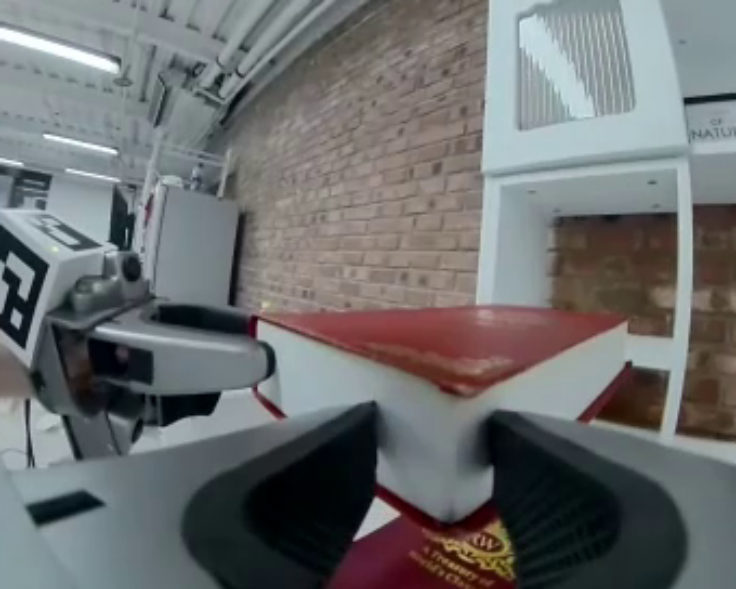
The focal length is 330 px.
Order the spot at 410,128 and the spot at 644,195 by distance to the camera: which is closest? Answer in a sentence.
The spot at 644,195 sits closer.

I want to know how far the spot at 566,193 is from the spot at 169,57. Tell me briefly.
Around 3.618 m, point to point.

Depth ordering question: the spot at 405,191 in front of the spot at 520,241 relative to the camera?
no

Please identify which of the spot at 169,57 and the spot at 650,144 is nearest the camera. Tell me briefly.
The spot at 650,144, it seems.

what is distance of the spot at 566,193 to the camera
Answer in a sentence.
The spot at 566,193 sits about 0.432 m away.

